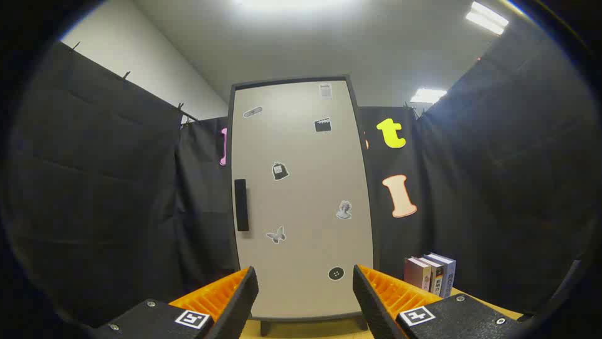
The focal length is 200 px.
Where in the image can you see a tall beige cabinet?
(302, 200)

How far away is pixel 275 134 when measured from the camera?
52.0cm

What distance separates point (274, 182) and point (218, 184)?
3.249 ft

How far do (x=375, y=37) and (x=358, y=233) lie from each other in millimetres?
2565

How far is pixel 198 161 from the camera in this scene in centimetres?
139.4

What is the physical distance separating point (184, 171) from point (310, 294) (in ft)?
4.278

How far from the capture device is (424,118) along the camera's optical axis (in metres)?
1.122

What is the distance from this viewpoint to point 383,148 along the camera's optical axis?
1399mm

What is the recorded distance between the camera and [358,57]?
2242 mm

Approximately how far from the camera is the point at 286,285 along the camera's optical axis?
43.6 cm

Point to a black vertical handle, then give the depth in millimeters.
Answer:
[241, 205], 479 millimeters

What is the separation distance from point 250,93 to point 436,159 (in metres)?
1.062

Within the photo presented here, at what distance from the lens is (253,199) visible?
489mm

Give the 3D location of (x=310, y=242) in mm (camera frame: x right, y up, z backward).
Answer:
(22, -200, -459)

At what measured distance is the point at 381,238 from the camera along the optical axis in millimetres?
1209

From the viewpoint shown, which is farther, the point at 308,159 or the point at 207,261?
the point at 207,261

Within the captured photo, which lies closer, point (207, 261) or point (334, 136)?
point (334, 136)

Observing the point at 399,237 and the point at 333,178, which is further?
the point at 399,237

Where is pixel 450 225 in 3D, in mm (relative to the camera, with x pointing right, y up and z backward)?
(778, -318, -814)
